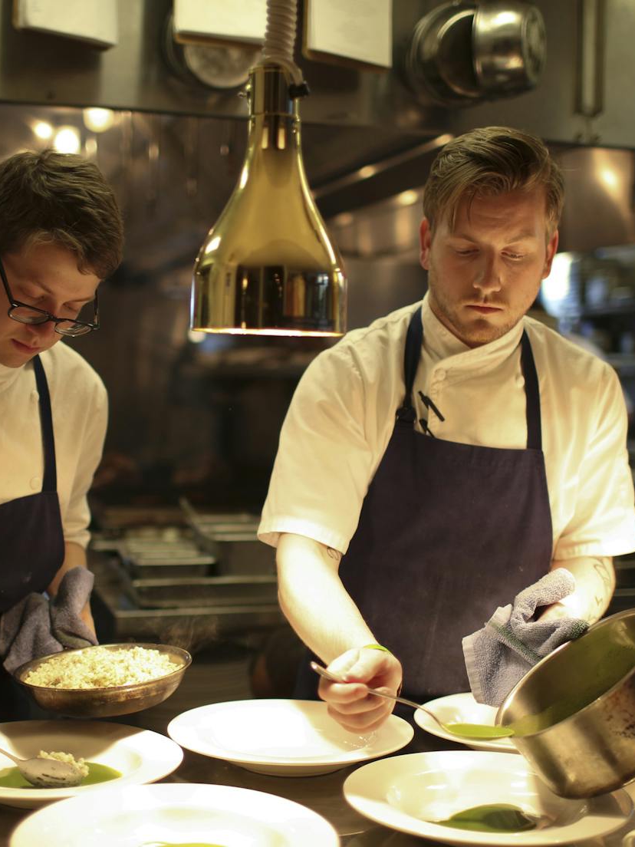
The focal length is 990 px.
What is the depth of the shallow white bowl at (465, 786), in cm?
126.1
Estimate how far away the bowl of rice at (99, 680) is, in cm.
146.6
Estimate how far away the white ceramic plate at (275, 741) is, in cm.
145.3
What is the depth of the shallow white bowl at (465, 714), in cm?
156.4
